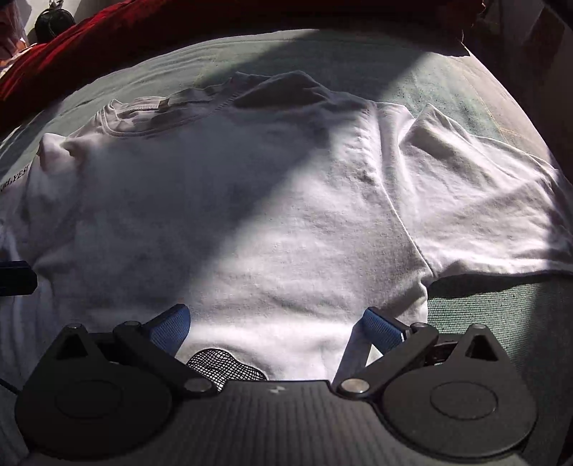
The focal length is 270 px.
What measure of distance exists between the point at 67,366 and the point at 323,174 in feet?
0.588

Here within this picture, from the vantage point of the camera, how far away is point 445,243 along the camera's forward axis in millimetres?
146

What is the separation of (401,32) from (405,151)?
0.366 metres

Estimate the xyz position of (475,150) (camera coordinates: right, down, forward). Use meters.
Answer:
(0.176, -0.088, 0.181)

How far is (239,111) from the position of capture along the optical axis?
22.6 centimetres

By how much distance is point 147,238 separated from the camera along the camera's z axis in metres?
0.169

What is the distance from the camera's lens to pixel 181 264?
0.160m

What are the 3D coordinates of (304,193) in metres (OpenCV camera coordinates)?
(0.016, -0.036, 0.175)

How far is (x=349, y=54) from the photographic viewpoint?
27.9cm

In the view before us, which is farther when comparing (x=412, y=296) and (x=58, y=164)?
(x=58, y=164)

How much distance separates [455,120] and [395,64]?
0.397ft

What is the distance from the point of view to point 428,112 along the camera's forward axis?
0.614 ft

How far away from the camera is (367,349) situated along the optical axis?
12.9cm

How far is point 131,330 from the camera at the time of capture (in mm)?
81

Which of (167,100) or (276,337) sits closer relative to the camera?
(276,337)

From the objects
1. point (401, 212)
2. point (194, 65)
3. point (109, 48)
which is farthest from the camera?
point (109, 48)

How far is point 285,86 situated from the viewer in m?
0.222

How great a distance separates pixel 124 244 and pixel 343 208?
0.154m

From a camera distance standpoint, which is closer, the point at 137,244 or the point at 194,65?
the point at 137,244

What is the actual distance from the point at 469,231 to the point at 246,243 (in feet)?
0.497

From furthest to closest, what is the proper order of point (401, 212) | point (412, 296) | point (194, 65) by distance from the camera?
point (194, 65) → point (401, 212) → point (412, 296)

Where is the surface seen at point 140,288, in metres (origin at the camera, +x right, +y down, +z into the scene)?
(-0.090, 0.026, 0.155)

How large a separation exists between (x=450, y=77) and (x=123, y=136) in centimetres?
40.5
